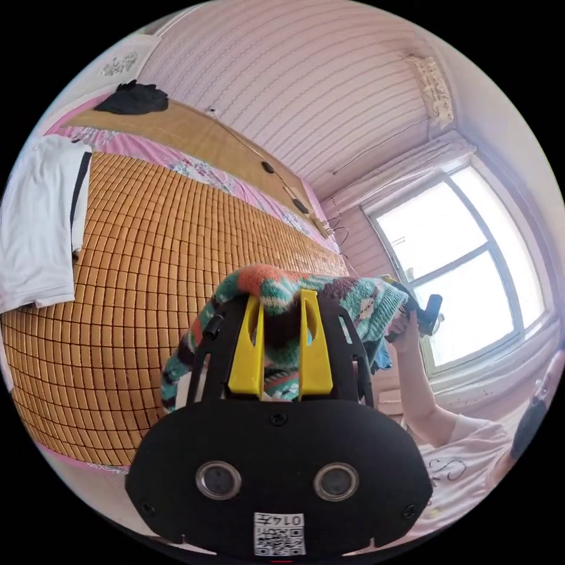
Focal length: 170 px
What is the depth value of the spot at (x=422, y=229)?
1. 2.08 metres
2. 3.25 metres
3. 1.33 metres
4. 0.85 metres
3
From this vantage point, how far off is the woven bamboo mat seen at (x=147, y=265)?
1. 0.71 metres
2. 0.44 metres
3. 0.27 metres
3
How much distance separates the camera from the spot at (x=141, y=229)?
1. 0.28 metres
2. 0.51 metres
1
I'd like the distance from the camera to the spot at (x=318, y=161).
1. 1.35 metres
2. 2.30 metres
1
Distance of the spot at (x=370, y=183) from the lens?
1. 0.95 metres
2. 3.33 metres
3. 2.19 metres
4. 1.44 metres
4
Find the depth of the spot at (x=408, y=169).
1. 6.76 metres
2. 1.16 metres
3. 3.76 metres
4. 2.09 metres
2
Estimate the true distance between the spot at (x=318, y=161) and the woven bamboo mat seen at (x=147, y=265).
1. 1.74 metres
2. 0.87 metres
1
